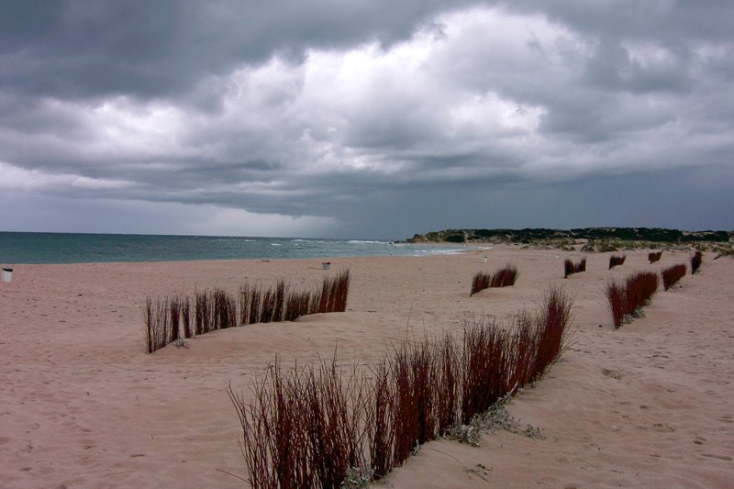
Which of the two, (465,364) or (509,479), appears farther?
(465,364)

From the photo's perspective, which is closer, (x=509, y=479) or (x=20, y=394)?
(x=509, y=479)

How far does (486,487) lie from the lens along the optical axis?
3178 millimetres

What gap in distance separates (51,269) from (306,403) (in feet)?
84.4

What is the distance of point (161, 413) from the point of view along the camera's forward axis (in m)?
5.05

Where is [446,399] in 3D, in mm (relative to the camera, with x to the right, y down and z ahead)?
(675, 1319, 4066)

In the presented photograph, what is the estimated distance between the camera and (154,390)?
229 inches

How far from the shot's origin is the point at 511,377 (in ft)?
16.7

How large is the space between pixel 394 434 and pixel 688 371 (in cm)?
540

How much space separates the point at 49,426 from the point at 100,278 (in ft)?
58.9

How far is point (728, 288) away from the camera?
17.2 meters

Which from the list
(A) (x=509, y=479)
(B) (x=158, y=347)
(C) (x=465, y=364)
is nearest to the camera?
(A) (x=509, y=479)

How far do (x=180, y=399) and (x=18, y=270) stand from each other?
22.7 meters

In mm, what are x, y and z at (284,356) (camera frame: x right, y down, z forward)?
(-1301, 1774, 7578)

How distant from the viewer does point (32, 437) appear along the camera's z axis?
4410mm

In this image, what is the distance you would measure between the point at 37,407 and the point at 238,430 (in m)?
2.44

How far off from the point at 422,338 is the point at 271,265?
21817 mm

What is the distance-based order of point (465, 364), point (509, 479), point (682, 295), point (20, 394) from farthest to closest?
1. point (682, 295)
2. point (20, 394)
3. point (465, 364)
4. point (509, 479)

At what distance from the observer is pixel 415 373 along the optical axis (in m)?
3.72

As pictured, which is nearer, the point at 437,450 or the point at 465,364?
the point at 437,450

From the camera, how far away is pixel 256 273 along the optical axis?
79.0 ft

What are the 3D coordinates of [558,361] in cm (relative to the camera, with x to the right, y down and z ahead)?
(258, 158, 645)

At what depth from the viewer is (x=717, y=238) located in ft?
240
